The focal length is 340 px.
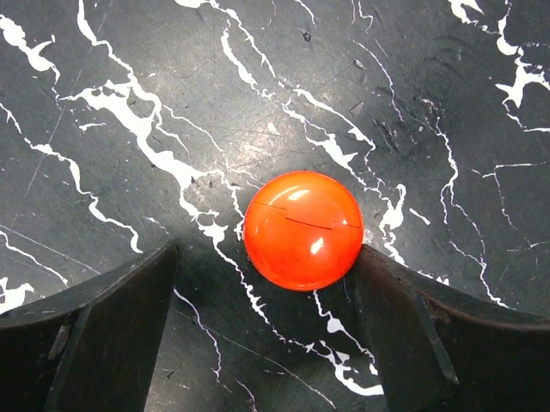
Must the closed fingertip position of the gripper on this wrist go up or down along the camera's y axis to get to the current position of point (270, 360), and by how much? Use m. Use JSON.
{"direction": "down", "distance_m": 0.052}

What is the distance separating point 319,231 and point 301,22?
0.094m

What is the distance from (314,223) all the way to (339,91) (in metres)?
0.064

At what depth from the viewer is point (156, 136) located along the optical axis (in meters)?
0.150

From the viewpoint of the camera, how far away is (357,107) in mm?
151

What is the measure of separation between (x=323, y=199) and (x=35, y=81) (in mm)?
136

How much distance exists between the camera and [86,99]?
0.486 ft

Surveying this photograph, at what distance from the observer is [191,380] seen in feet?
0.507

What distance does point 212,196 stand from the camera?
151 mm

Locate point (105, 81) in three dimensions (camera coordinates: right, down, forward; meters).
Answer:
(-0.072, -0.056, 0.148)

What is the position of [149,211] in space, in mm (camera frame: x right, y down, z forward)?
(-53, 1, 151)

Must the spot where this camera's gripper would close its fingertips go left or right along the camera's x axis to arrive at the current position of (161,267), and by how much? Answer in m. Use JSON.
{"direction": "left", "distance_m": 0.038}

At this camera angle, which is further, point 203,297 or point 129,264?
point 203,297

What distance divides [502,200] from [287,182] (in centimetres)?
10.4

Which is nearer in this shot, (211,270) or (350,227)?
(350,227)

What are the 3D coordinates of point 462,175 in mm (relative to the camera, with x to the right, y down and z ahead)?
(89, -15, 154)

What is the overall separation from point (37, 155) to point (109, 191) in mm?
36

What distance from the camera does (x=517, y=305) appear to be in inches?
6.18

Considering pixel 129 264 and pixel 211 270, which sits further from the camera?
pixel 211 270

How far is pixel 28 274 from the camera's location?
15.0 centimetres

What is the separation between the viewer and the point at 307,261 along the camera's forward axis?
129 mm

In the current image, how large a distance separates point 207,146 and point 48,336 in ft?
0.339

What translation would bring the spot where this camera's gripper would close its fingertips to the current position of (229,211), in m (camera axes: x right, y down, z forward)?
(-0.016, -0.017, 0.002)

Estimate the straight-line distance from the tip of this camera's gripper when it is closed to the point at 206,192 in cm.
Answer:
3.7

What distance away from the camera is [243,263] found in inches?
6.02
